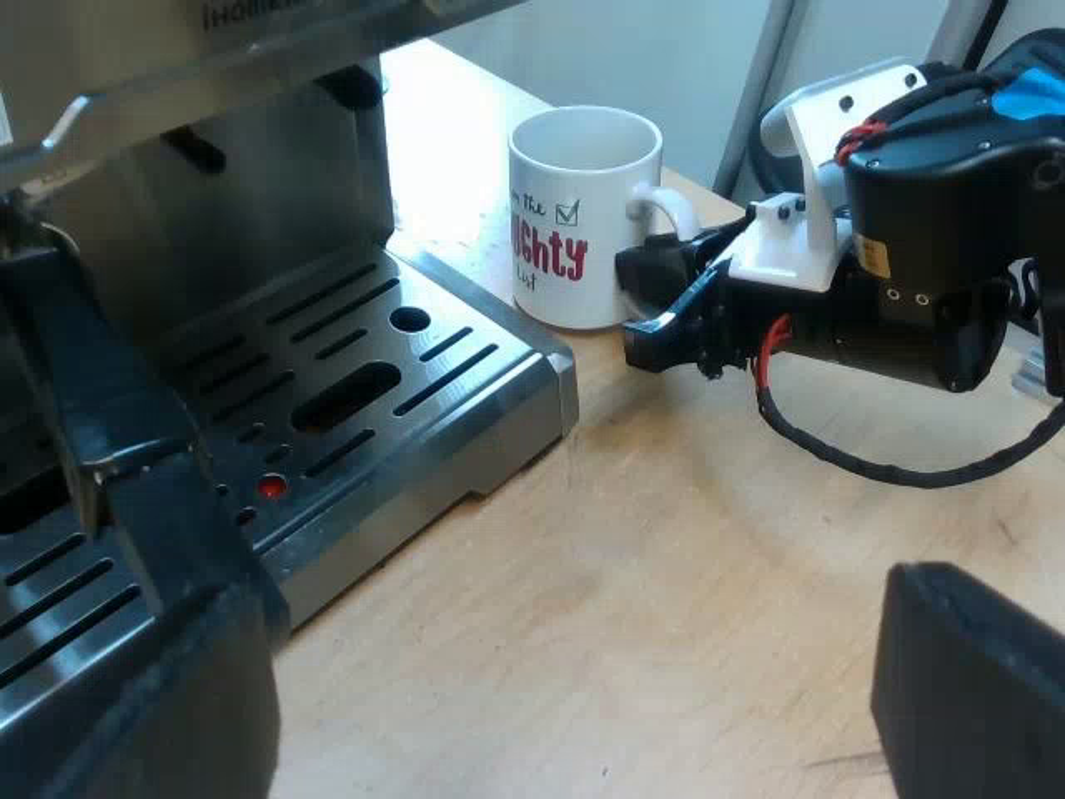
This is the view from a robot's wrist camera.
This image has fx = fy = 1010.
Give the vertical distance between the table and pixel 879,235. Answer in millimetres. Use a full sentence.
Pixel 879,235 is 179 mm above the table.

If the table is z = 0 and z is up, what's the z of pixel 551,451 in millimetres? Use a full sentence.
Relative to the table, the height of pixel 551,451 is 0 mm.

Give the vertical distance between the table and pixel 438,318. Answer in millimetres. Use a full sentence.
Pixel 438,318 is 57 mm above the table.

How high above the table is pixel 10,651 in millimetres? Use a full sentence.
Pixel 10,651 is 57 mm above the table.

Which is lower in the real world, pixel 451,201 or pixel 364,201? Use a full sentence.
The one that's lower is pixel 451,201.

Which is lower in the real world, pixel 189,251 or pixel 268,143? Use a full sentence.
The one that's lower is pixel 189,251.

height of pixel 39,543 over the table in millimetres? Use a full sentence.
Measured up from the table, pixel 39,543 is at 56 mm.

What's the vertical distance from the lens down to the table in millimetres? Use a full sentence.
The lens's height over the table is 356 mm.

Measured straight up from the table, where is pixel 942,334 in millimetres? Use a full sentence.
Measured up from the table, pixel 942,334 is at 148 mm.

